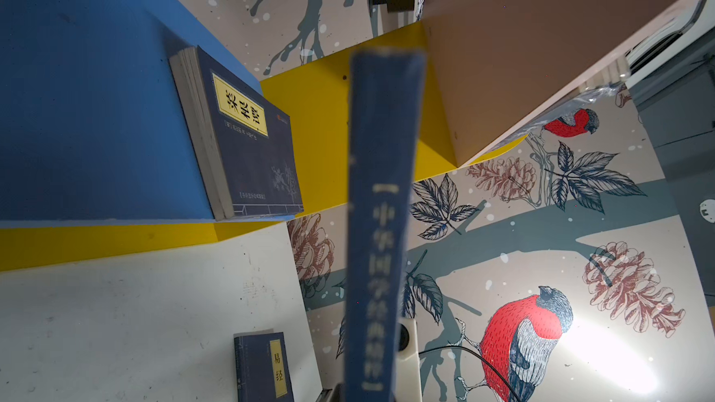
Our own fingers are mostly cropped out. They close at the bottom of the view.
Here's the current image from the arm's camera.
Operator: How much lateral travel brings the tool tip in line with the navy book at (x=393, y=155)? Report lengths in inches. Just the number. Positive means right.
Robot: 0.2
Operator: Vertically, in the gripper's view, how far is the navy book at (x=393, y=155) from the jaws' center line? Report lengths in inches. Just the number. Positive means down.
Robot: -3.1
